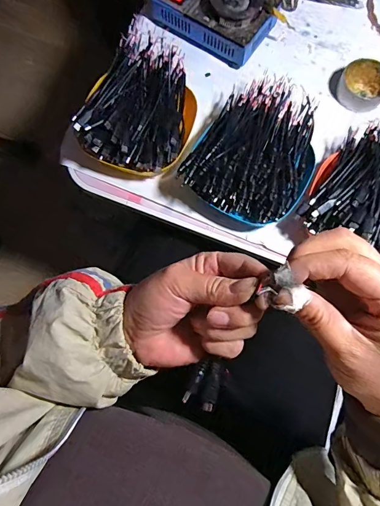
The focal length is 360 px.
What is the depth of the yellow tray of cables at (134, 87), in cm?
44.9
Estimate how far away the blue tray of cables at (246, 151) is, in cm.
42.8
